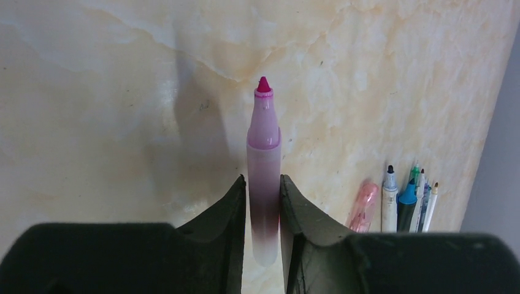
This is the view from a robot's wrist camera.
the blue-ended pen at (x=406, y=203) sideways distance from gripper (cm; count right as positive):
16.1
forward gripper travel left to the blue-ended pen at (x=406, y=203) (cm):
6.2
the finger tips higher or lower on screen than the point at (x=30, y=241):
higher
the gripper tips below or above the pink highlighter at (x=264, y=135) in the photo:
below
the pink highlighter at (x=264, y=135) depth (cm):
10.3
